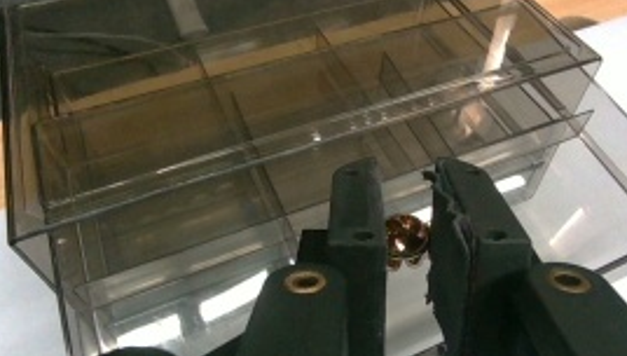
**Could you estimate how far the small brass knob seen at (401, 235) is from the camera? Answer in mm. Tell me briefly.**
Estimated at 110 millimeters.

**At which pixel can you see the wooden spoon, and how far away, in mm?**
I can't answer that: there isn't a wooden spoon in the photo.

